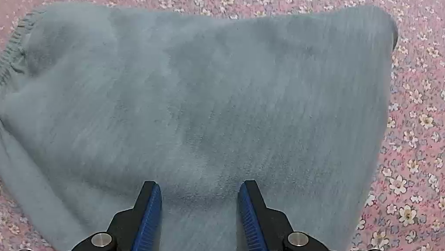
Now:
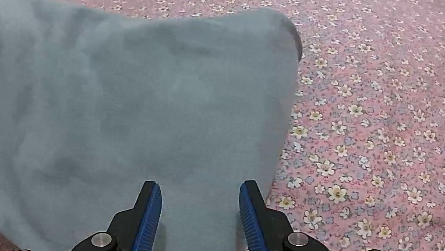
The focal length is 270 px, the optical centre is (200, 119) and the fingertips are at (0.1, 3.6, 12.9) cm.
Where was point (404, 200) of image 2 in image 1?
out of view
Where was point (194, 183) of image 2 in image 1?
[276, 198]
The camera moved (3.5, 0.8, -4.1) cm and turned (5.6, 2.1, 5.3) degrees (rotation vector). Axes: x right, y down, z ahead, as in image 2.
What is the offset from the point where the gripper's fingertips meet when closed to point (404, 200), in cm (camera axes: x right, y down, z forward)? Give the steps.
Same point in image 1: out of view, so can't triangulate
Depth by eye ≈ 14.5 cm
Right of the camera ≈ 14.5 cm
Down from the camera ≈ 5.8 cm
From the fingertips = (right, down, depth) − fingertips = (14.5, 5.8, 14.5) − (0.1, 3.6, 12.9) = (14.4, 2.2, 1.6) cm
Between the fingers? no
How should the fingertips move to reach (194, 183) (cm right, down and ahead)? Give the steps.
Same point in image 1: (276, 198)
Lens distortion: small
Corrected for the turn = (276, 198) rotated by (-5.6, -2.1, -5.3) degrees = (276, 219)
Shift in x = 276 − 194 = 82 px
Pixels from centre = 276 − 200 = 76 px
Depth = (focal length × move right − pixels from centre × move ahead) ÷ shift = (270 × 3.5 − 76 × (-4.1)) ÷ 82 = (945 − (-311.6)) ÷ 82 = 1256.6 ÷ 82 = 15.3 cm
Right of the camera = (x − centre x) × depth ÷ focal length = (194 − 200) × 15.3 ÷ 270 = -0.3 cm
Down from the camera = (y − centre y) × depth ÷ focal length = (183 − 119) × 15.3 ÷ 270 = 3.6 cm
From the fingertips = (right, down, depth) − fingertips = (-0.3, 3.6, 15.3) − (0.1, 3.6, 12.9) = (-0.4, 0.0, 2.4) cm
Between the fingers? no
